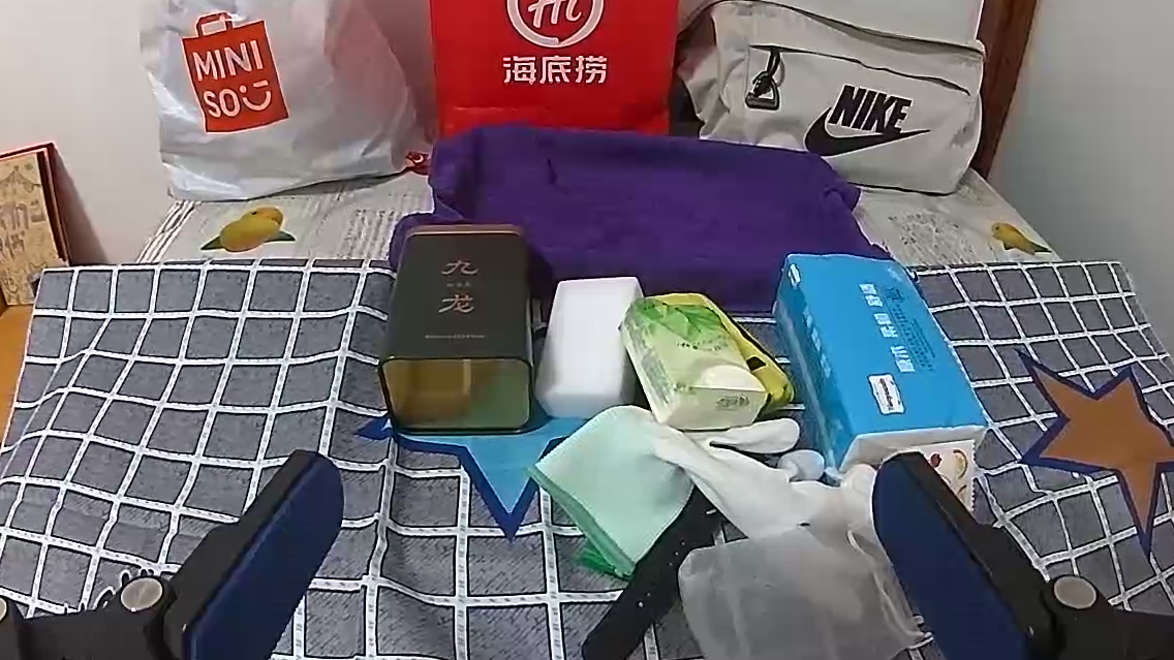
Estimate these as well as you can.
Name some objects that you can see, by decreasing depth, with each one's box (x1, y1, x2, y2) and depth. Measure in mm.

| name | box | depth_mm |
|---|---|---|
| purple towel | [392, 125, 888, 313] | 537 |
| white sponge | [535, 277, 642, 418] | 350 |
| blue box | [776, 254, 988, 467] | 322 |
| light green cloth | [529, 407, 693, 577] | 287 |

